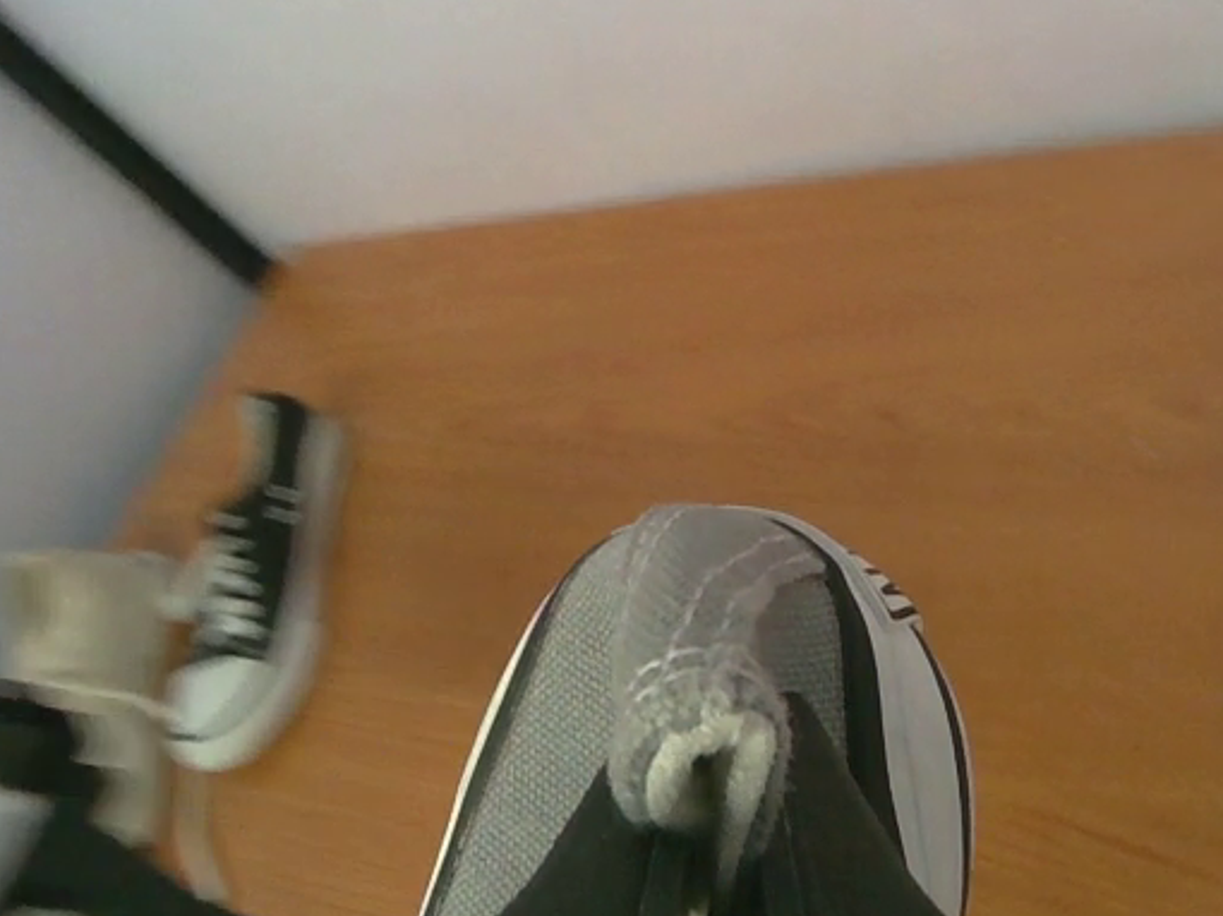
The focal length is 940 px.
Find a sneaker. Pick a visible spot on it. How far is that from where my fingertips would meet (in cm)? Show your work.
Where the fingertips would meet: pixel (718, 741), depth ≈ 9.5 cm
Sneaker: pixel (252, 588), depth ≈ 57.6 cm
Forward = object depth - fingertip depth = 57.6 - 9.5 = 48.1 cm
Right of the fingertips ≈ -28.2 cm
Down from the fingertips ≈ 7.7 cm
Total distance = √(forward² + right² + down²) = √(48.1² + (-28.2)² + 7.7²) = 56.3 cm
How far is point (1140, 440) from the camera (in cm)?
44.4
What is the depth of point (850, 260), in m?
0.58
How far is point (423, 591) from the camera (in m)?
0.57
